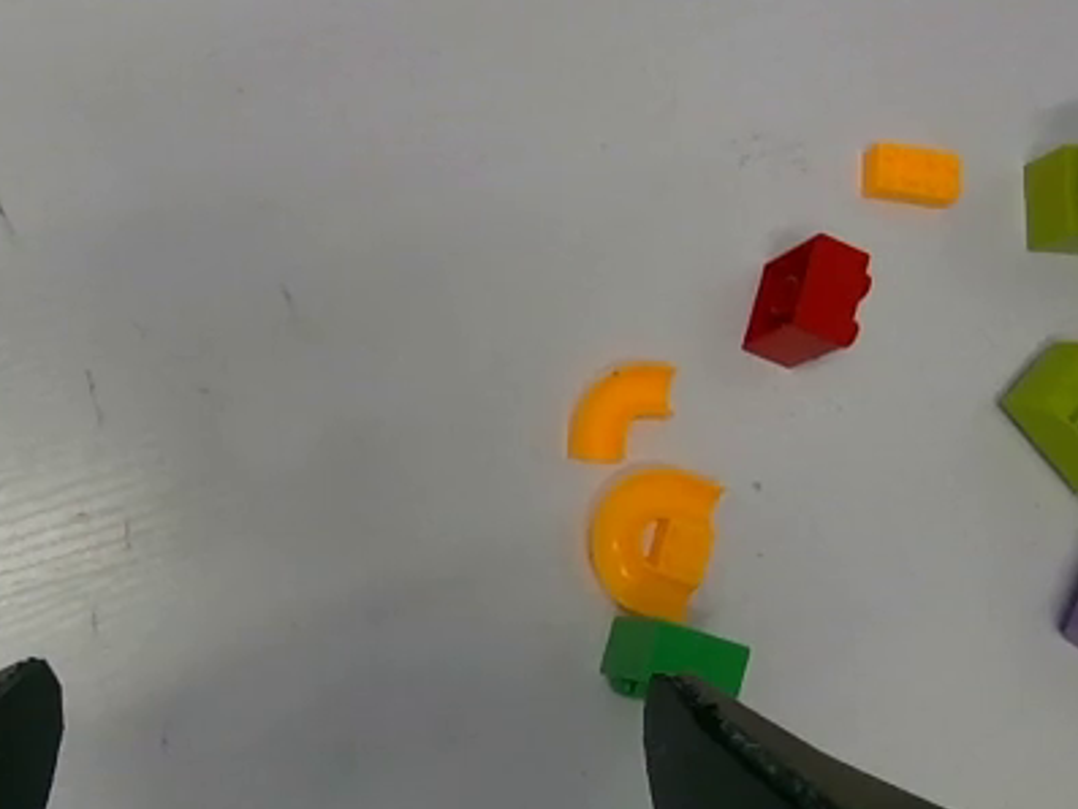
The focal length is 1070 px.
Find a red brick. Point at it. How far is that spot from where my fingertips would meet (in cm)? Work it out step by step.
Where the fingertips would meet: at (347, 689), depth ≈ 14.9 cm
Red brick: at (807, 299), depth ≈ 32.4 cm
Forward = object depth - fingertip depth = 32.4 - 14.9 = 17.5 cm
Right of the fingertips ≈ 13.4 cm
Down from the fingertips ≈ -9.8 cm
Distance = sqrt(forward^2 + right^2 + down^2) = sqrt(17.5^2 + 13.4^2 + (-9.8)^2) = 24.1 cm
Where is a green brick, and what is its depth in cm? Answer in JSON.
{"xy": [672, 652], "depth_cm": 30.9}
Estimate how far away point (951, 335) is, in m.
0.368
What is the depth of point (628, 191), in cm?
34.6
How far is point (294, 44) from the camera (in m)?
0.325
